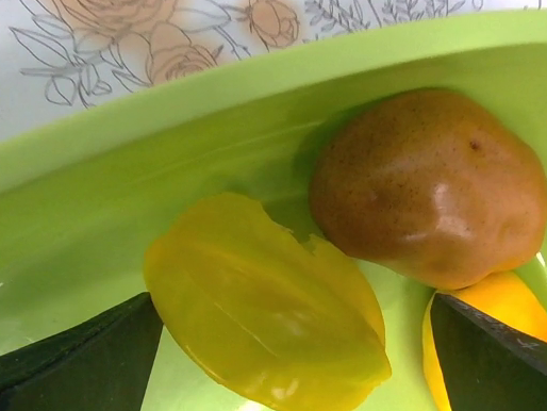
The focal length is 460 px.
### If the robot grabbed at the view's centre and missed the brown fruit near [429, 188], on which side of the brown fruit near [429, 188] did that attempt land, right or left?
left

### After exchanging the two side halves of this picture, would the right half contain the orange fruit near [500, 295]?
no

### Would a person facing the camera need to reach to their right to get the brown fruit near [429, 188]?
no

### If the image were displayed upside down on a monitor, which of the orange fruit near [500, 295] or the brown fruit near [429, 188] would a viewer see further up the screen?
the orange fruit

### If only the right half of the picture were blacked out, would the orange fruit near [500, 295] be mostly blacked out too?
yes

